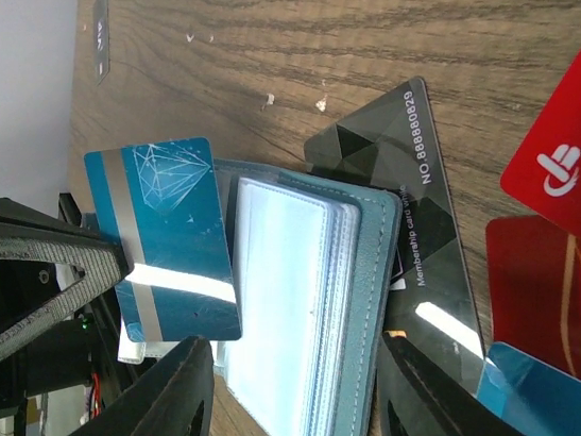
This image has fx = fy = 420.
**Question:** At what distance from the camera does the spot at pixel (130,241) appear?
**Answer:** 17.0 centimeters

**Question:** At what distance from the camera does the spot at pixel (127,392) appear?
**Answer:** 6.7 centimeters

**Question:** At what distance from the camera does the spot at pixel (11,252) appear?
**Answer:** 16.3 centimeters

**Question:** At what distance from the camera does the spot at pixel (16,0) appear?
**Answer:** 50.1 centimeters

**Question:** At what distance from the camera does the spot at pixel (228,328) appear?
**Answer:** 17.0 centimeters

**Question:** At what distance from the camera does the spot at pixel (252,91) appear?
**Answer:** 18.4 centimeters

